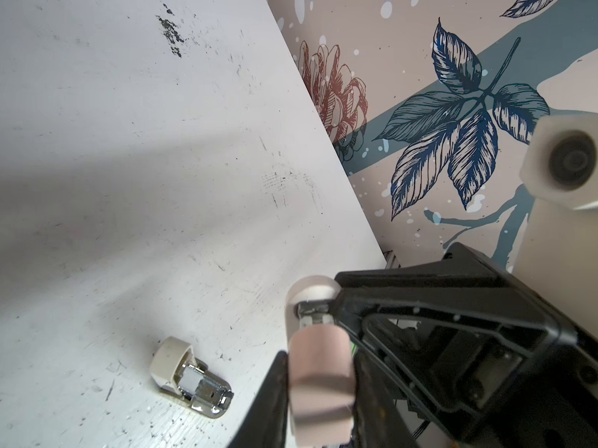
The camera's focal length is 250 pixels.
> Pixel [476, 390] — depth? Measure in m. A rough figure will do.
~0.10 meters
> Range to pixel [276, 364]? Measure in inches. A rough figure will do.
~3 inches
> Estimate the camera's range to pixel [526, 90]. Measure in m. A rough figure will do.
~0.38 meters
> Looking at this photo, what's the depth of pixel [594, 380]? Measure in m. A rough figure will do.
~0.08 meters
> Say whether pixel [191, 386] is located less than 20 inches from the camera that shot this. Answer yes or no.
Yes
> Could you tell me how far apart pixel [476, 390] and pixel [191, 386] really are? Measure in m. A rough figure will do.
~0.20 meters
